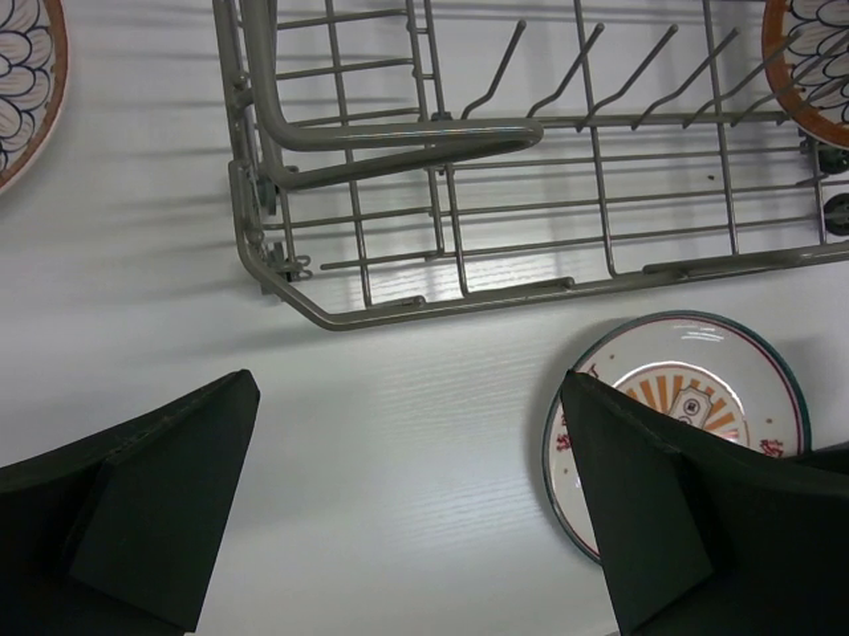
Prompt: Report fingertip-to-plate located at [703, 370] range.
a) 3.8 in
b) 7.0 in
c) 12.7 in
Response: c

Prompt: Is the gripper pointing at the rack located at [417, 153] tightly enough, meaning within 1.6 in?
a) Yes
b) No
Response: b

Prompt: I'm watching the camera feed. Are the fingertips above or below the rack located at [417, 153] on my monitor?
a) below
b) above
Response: a

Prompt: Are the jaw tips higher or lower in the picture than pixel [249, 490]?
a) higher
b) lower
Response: a

